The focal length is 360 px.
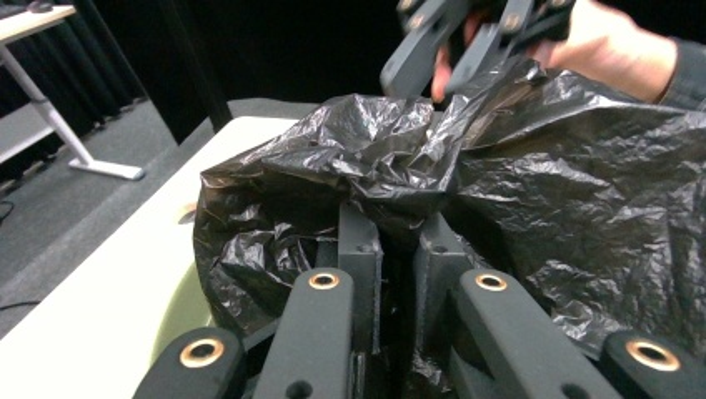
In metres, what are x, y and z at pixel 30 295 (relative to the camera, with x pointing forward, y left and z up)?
(1.321, 1.187, -0.352)

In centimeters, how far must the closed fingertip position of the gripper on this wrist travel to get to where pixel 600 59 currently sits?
19.5

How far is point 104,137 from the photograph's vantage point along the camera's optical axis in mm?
2133

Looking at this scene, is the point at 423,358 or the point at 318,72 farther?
the point at 318,72

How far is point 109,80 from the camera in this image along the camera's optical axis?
220.5 cm

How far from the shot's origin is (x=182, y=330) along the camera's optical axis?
0.168 meters

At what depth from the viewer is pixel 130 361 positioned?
356 mm

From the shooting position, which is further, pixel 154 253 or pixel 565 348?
pixel 154 253

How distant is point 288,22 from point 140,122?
1391 mm

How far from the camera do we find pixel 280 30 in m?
1.364

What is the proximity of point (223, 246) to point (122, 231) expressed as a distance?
1.542 feet

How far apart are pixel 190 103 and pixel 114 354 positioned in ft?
4.794

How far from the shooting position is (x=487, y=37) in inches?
6.93

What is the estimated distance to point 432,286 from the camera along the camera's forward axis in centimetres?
7.9

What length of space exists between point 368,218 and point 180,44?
163.3 cm

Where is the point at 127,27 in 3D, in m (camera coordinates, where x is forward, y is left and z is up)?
(1.291, 0.813, 0.622)

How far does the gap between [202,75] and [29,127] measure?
3.082 ft

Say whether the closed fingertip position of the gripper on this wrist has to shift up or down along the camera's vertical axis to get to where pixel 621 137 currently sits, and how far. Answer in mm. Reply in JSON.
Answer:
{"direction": "up", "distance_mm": 24}

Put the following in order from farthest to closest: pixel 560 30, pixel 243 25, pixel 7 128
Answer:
pixel 7 128 > pixel 243 25 > pixel 560 30

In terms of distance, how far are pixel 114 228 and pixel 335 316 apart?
1.782 metres

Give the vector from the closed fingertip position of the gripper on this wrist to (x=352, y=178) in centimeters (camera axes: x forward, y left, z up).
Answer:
(-2.5, 1.0, 1.3)

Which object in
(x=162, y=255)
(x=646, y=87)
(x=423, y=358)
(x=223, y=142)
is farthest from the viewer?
(x=223, y=142)

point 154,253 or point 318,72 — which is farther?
point 318,72

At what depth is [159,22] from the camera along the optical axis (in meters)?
1.362

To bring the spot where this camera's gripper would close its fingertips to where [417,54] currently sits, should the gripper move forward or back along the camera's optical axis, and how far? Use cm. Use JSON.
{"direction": "forward", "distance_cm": 7.8}

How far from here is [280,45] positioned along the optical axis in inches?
55.60

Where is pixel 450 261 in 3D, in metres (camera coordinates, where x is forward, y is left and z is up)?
(0.077, -0.021, -0.013)
